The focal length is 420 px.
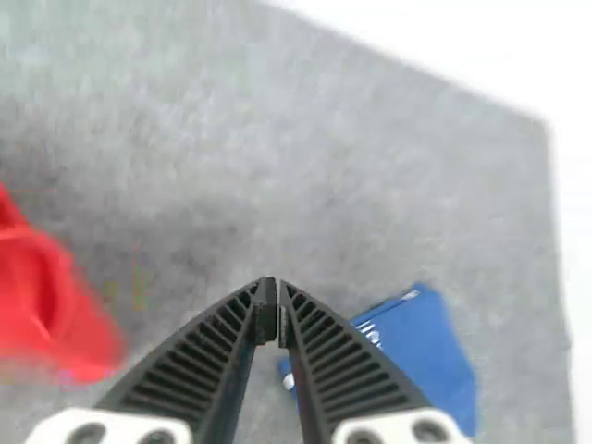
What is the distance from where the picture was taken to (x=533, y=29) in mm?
457

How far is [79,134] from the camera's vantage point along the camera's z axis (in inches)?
13.65

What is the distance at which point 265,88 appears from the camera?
42.4 cm

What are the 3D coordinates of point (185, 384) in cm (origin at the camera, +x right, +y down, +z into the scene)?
(-2.5, 3.3, 8.6)

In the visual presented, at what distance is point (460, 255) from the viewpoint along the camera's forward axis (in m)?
0.46

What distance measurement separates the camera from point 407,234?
0.44 m

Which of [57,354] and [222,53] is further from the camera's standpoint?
[222,53]

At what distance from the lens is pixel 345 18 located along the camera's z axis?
18.55 inches

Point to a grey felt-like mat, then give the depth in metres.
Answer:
(277,140), 0.414 metres

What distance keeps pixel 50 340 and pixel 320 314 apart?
0.862 ft

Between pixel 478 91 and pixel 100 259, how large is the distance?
48.4cm

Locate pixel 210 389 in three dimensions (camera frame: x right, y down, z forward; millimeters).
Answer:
(-20, 35, 88)

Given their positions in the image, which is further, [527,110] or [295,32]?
[527,110]

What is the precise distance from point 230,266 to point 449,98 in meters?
0.35

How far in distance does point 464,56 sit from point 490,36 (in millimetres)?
37

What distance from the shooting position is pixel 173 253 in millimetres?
350

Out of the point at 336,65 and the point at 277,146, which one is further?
the point at 336,65

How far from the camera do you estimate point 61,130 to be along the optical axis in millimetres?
342
